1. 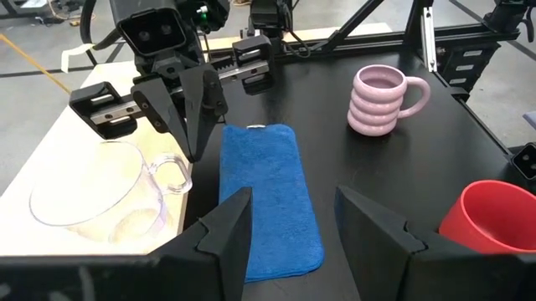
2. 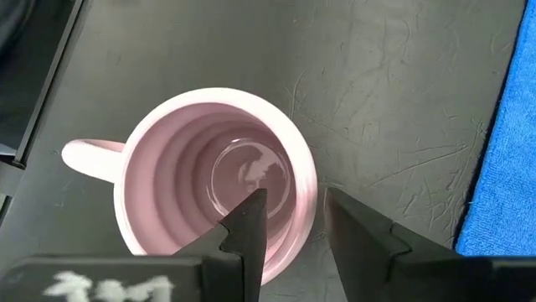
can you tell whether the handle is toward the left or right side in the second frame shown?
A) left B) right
A
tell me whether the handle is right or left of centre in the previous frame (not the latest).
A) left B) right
B
